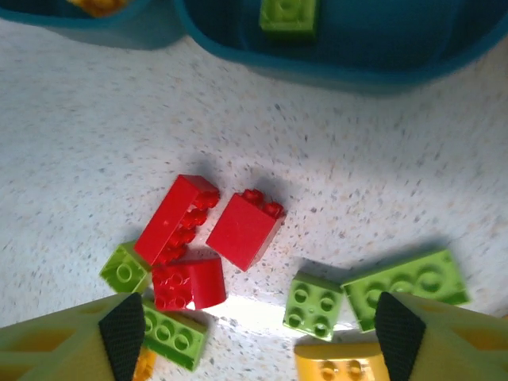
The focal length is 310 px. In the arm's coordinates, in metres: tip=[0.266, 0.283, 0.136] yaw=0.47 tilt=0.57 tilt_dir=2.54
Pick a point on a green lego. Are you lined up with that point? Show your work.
Green lego: pixel (314, 298)
Spot straight below the gripper: (311, 251)
Error right in the picture ≈ 0.004 m
Error up in the picture ≈ -0.026 m
Picture right, in the arm's axes = (cos(yaw), sin(yaw)) = (cos(0.47), sin(0.47)) = (0.892, 0.453)
Picture up, in the arm's axes = (-sin(yaw), cos(yaw)) = (-0.453, 0.892)
Move = error right * picture right + error up * picture up = 0.004 * (0.892, 0.453) + (-0.026) * (-0.453, 0.892) = (0.015, -0.021) m
Target = tip + move = (0.266, 0.283) + (0.015, -0.021) = (0.281, 0.262) m
Distance to move = sqrt(0.015^2 + (-0.021)^2) = 0.026 m
Lined up (within 0.02 m)? 0.026 >= 0.02, so no
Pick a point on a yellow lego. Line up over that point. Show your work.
Yellow lego: pixel (320, 361)
Spot straight below the gripper: (311, 251)
Error right in the picture ≈ 0.007 m
Error up in the picture ≈ -0.064 m
Picture right, in the arm's axes = (cos(yaw), sin(yaw)) = (cos(0.47), sin(0.47)) = (0.892, 0.453)
Picture up, in the arm's axes = (-sin(yaw), cos(yaw)) = (-0.453, 0.892)
Move = error right * picture right + error up * picture up = 0.007 * (0.892, 0.453) + (-0.064) * (-0.453, 0.892) = (0.035, -0.054) m
Target = tip + move = (0.266, 0.283) + (0.035, -0.054) = (0.301, 0.229) m
Distance to move = sqrt(0.035^2 + (-0.054)^2) = 0.064 m
Lined up to begin with (within 0.02 m)? 0.064 >= 0.02, so no
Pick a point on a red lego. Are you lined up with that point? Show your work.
Red lego: pixel (170, 229)
Spot straight below the gripper: (311, 251)
Error right in the picture ≈ -0.088 m
Error up in the picture ≈ 0.015 m
Picture right, in the arm's axes = (cos(yaw), sin(yaw)) = (cos(0.47), sin(0.47)) = (0.892, 0.453)
Picture up, in the arm's axes = (-sin(yaw), cos(yaw)) = (-0.453, 0.892)
Move = error right * picture right + error up * picture up = -0.088 * (0.892, 0.453) + 0.015 * (-0.453, 0.892) = (-0.085, -0.026) m
Target = tip + move = (0.266, 0.283) + (-0.085, -0.026) = (0.181, 0.257) m
Distance to move = sqrt((-0.085)^2 + (-0.026)^2) = 0.089 m
Lined up (within 0.02 m)? 0.089 >= 0.02, so no
